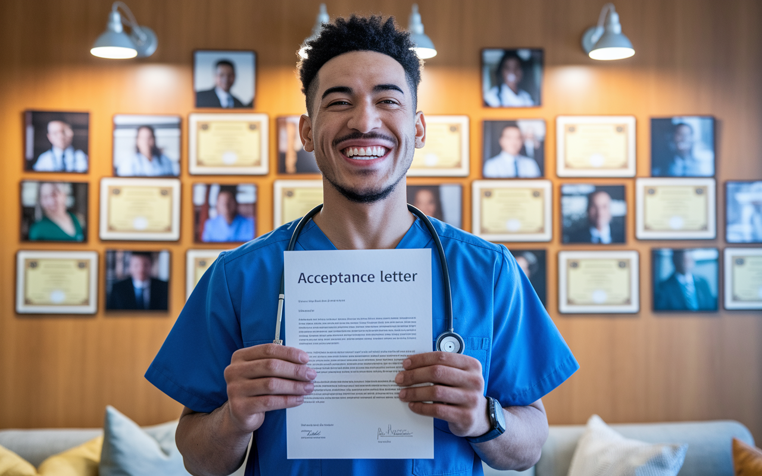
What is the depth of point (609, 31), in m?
2.766
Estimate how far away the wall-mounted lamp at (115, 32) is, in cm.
275.0
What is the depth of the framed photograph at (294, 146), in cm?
299.2
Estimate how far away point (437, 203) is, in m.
3.004
